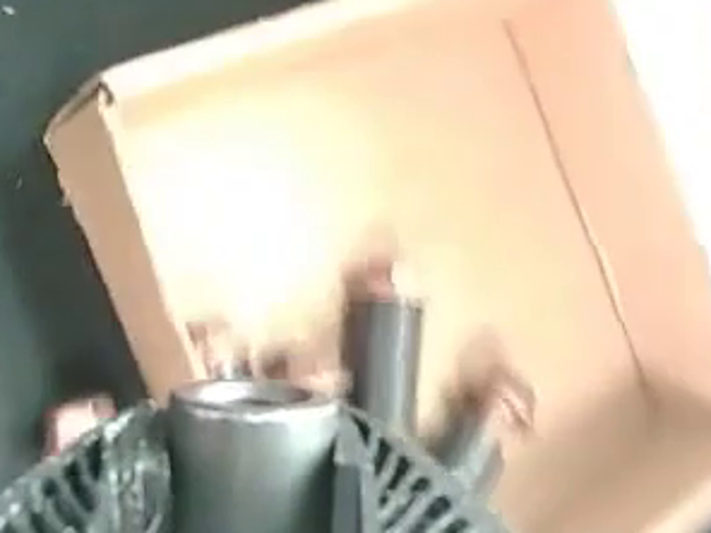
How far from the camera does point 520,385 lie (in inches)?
12.23

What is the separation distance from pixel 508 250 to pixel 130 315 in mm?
119

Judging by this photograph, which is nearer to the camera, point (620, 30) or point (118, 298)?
point (118, 298)

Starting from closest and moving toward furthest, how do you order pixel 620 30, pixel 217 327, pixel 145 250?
1. pixel 145 250
2. pixel 217 327
3. pixel 620 30

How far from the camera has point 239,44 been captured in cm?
23.7

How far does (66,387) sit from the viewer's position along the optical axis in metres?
0.250

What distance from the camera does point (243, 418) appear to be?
0.118 metres

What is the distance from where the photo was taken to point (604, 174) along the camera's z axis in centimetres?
32.4

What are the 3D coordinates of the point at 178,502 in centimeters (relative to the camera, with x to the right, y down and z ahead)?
(-2.0, 2.7, 12.1)

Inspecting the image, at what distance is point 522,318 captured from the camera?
0.316m

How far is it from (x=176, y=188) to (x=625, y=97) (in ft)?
0.431

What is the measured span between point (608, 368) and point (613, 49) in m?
0.095

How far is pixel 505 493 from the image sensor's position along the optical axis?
0.304m

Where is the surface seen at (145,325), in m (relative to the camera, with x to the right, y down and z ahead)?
(-0.048, 0.013, 0.245)

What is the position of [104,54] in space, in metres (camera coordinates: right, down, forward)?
(-0.062, -0.052, 0.265)

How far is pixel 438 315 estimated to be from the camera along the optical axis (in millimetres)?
301

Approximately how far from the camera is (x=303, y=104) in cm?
28.7

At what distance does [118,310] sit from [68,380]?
0.020 metres

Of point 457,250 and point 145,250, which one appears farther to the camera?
point 457,250

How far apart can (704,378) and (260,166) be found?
14.7 centimetres

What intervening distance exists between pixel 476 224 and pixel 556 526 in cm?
8.7

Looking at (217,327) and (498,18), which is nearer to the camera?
(217,327)

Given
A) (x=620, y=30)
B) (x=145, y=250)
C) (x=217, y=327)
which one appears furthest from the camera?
(x=620, y=30)
